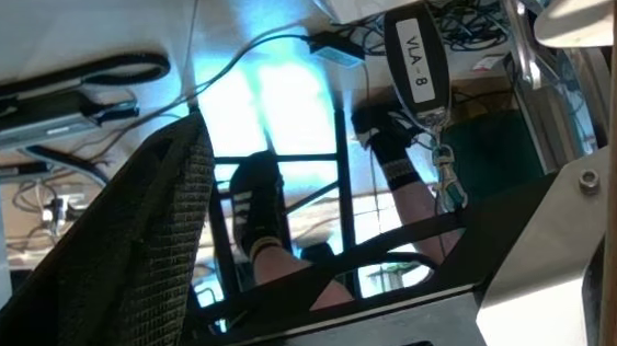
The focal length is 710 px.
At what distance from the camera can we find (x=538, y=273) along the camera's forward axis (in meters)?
0.31

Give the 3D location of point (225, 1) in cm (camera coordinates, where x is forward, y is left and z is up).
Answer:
(122.9, 13.3, 28.6)

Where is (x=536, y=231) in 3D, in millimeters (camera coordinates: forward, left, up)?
(320, -106, -27)

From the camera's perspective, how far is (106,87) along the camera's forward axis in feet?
4.68

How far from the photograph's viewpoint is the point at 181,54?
1382mm

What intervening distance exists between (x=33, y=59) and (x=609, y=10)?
4.351 feet

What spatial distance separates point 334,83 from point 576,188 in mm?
1311

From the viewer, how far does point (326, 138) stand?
1.93 m

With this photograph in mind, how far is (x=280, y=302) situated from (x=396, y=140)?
1.54m

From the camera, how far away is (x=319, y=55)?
1.43 metres

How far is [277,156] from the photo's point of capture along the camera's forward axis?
6.349 ft

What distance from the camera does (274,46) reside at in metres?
1.41

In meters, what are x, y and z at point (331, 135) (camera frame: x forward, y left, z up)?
(1.902, -0.065, 0.101)

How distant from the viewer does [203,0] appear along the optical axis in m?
1.22

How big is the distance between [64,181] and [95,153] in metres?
0.14

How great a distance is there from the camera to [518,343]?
0.34m

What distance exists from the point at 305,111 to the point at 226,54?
36.2cm

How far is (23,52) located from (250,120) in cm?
56.6
